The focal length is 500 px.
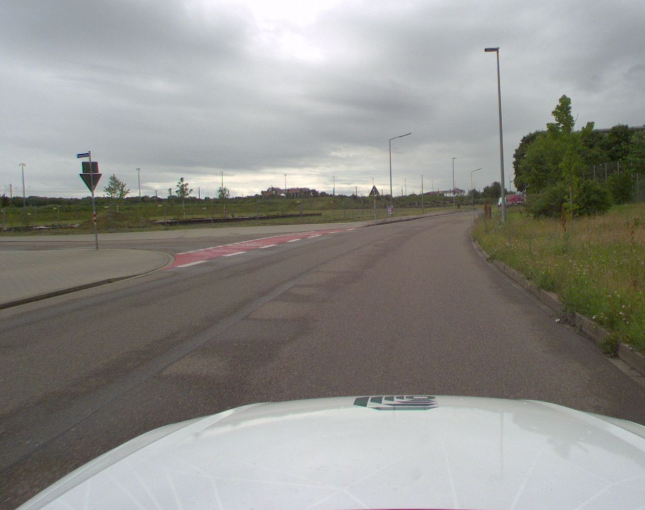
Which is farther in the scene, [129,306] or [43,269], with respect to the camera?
[43,269]

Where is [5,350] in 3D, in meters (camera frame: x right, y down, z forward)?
(-3.21, 0.94, 5.77)

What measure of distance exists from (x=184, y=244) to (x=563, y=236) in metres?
14.7

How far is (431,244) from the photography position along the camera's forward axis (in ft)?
55.1

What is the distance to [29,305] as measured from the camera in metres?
8.35

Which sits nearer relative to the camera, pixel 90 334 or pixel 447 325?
pixel 447 325

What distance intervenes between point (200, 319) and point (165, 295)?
2.18 m

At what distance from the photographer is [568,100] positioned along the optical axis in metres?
18.6

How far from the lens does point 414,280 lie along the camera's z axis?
9.39 metres

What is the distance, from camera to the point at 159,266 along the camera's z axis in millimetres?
13607

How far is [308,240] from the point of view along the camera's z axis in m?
20.7

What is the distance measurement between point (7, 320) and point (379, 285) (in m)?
5.38

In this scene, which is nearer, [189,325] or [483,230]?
[189,325]

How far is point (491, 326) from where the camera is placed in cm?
573

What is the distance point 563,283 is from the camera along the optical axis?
6.64m

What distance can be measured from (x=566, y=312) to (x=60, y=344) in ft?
19.2

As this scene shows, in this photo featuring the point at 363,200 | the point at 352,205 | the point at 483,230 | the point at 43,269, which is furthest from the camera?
the point at 363,200

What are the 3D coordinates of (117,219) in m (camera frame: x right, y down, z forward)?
(-16.13, -2.97, 42.69)

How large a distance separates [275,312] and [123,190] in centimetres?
6383

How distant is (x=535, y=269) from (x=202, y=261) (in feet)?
29.6

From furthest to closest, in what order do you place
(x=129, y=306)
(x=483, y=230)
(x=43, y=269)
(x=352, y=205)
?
(x=352, y=205)
(x=483, y=230)
(x=43, y=269)
(x=129, y=306)

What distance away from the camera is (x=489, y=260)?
11.9m

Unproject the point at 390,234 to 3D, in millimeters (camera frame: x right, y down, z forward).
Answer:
(3078, -872, 21858)
